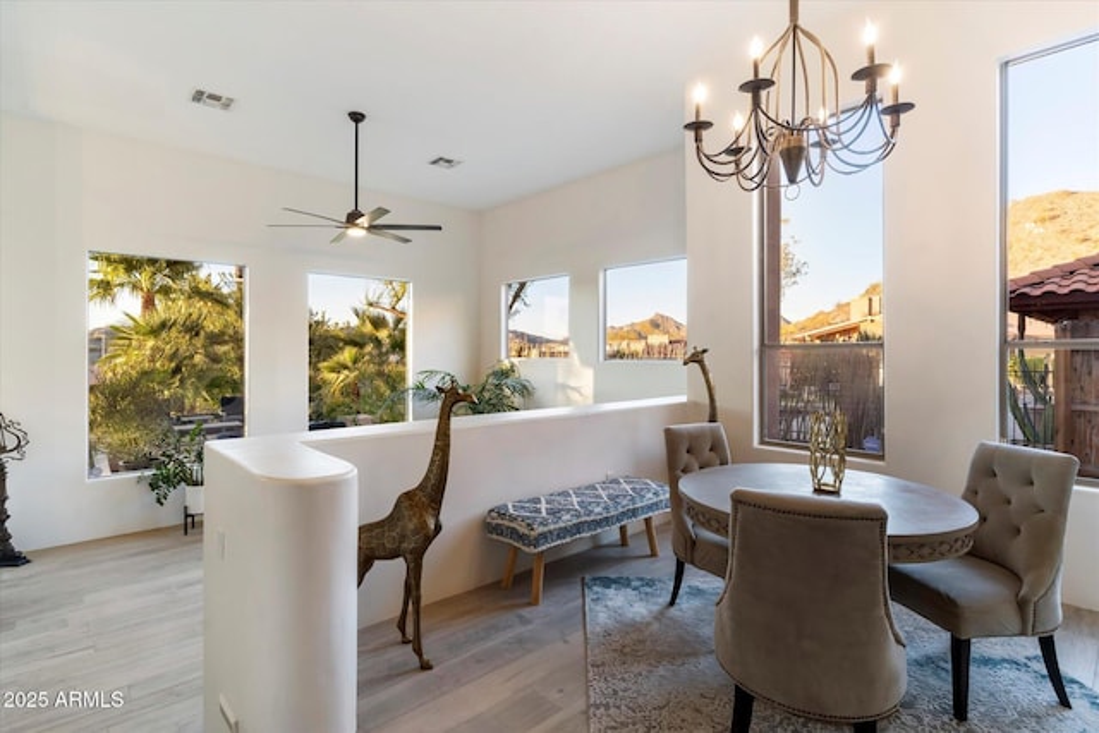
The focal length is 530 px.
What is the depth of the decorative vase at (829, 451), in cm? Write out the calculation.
Edges: (828, 409), (826, 494)
Physical span ≈ 36.5 cm
Apparent span = √((828 - 826)² + (494 - 409)²) = 85 px
Distance = focal length × physical span / apparent span = 530 × 36.5 / 85 = 227.6 cm
